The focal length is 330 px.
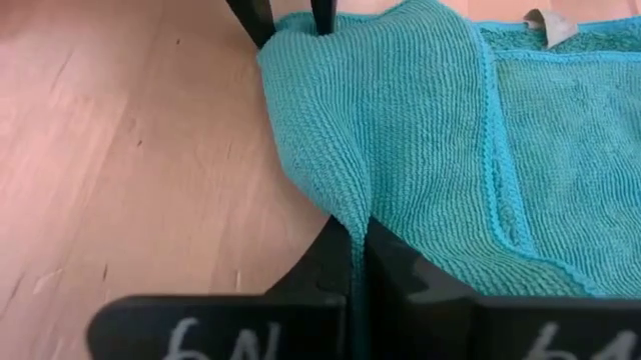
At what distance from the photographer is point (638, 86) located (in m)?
0.159

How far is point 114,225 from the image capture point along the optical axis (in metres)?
0.110

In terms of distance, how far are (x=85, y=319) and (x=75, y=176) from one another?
0.048 metres

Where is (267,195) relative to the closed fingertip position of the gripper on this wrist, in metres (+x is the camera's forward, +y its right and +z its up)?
(0.011, -0.029, 0.013)

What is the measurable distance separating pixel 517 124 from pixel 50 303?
7.41 inches

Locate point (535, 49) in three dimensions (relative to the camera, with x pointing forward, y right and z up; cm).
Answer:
(16.0, 10.8, 6.6)

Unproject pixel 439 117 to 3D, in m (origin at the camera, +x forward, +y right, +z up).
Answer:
(0.131, 0.049, 0.026)

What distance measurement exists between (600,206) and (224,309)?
0.163 m

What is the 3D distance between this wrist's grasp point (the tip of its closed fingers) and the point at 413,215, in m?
0.028

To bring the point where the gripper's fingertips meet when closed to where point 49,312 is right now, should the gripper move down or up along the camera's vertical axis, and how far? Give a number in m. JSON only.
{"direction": "down", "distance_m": 0.022}

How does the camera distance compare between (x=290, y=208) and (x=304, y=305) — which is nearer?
(x=304, y=305)

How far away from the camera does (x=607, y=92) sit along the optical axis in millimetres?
155

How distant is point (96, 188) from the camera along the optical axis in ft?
0.371

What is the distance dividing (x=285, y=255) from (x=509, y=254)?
82 mm

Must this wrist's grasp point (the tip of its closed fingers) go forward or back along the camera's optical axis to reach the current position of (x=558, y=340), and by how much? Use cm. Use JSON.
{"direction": "back", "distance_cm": 7.3}

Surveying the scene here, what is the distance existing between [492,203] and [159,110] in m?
0.134

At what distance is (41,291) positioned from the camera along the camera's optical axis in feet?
0.331

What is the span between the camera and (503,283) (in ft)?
0.365

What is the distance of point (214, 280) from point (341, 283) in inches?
2.41

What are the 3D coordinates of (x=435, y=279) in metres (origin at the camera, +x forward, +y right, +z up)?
(0.064, 0.023, -0.019)

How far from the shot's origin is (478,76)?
13.6 cm

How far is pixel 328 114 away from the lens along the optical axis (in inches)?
4.68

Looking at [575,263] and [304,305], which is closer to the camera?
[304,305]

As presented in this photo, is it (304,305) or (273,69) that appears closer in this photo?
(304,305)

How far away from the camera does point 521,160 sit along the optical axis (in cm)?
13.8
